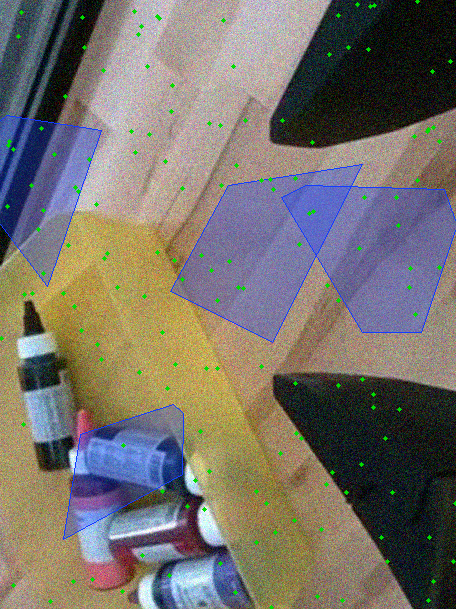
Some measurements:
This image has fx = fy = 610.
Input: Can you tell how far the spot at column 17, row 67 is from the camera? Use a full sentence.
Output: From the lens, the spot at column 17, row 67 is about 187.5 centimeters away.
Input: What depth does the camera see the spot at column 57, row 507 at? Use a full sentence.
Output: The distance from the camera to the spot at column 57, row 507 is 44.4 centimeters.
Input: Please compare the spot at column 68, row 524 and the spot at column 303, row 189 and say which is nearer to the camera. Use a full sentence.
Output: Of the two, the spot at column 68, row 524 and the spot at column 303, row 189, the one nearest the camera is the spot at column 303, row 189.
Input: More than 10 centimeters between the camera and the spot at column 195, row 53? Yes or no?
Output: yes
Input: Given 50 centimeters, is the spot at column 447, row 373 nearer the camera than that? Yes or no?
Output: yes
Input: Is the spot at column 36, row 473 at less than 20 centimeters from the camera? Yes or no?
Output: no
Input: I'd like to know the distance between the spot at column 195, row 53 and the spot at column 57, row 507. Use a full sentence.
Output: The spot at column 195, row 53 and the spot at column 57, row 507 are 32.6 centimeters apart.
